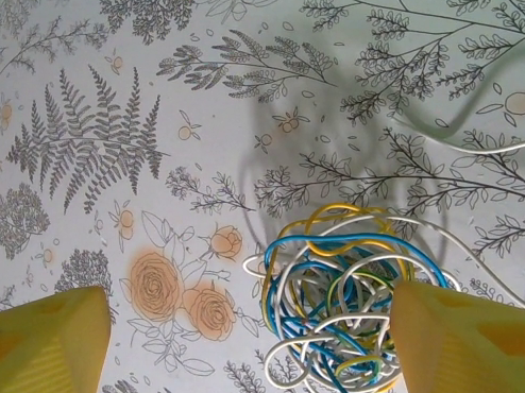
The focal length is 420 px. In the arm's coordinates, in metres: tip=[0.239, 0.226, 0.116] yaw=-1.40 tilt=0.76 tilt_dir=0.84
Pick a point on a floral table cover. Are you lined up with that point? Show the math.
Floral table cover: pixel (149, 75)
Going straight down, the gripper lands at: (350, 262)
Error right in the image ≈ -0.126 m
Error up in the image ≈ 0.101 m
Image right, in the arm's axes = (cos(yaw), sin(yaw)) = (cos(-1.40), sin(-1.40)) = (0.170, -0.985)
Image up, in the arm's axes = (-sin(yaw), cos(yaw)) = (0.985, 0.170)
Move = error right * image right + error up * image up = -0.126 * (0.170, -0.985) + 0.101 * (0.985, 0.170) = (0.078, 0.141) m
Goal = tip + move = (0.239, 0.226) + (0.078, 0.141) = (0.317, 0.367) m
Length of the move = sqrt(0.078^2 + 0.141^2) = 0.161 m
Lined up (within 0.02 m)? 0.161 >= 0.02, so no
